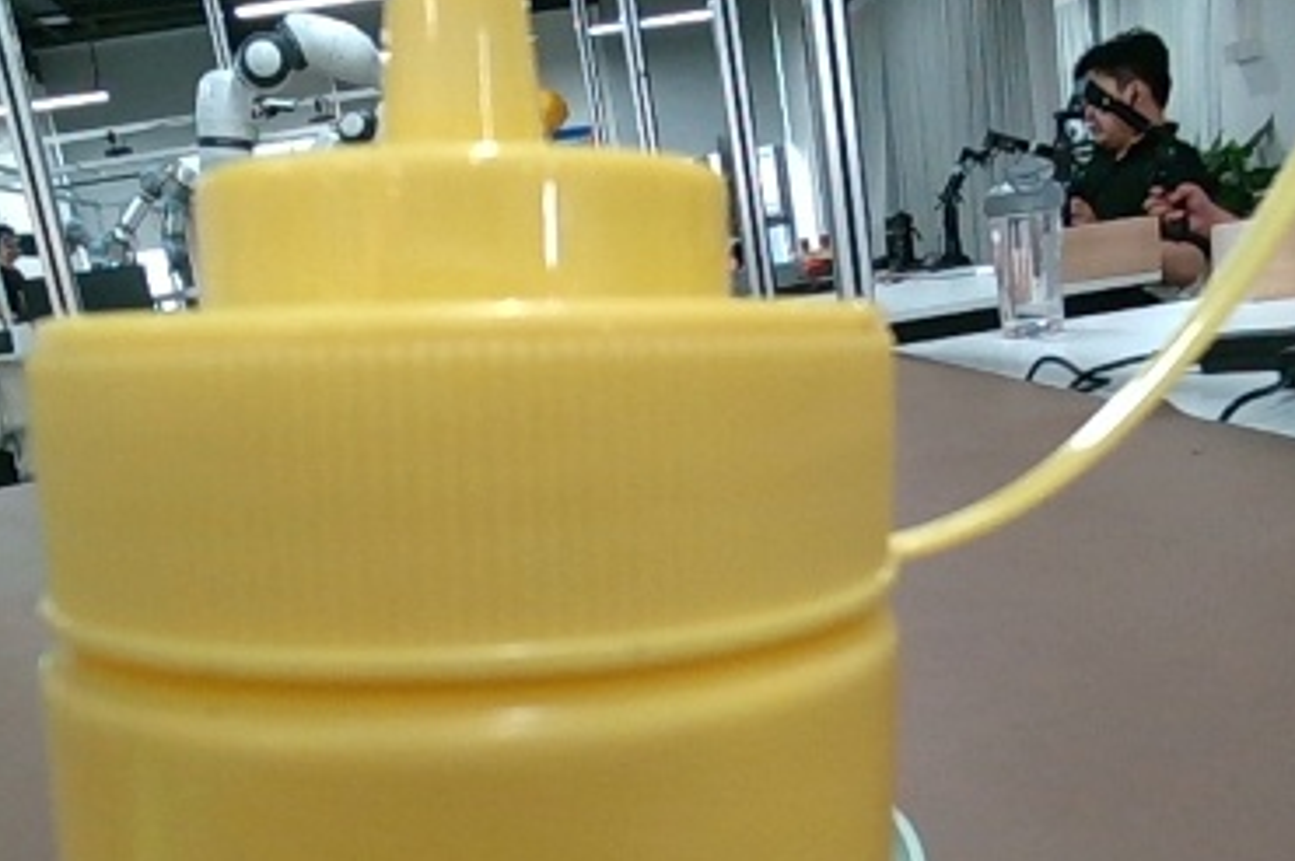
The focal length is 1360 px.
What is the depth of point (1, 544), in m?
1.223
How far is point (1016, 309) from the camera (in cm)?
170.9
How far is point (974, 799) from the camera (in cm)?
40.4
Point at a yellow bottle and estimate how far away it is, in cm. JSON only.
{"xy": [470, 680], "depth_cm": 7.5}
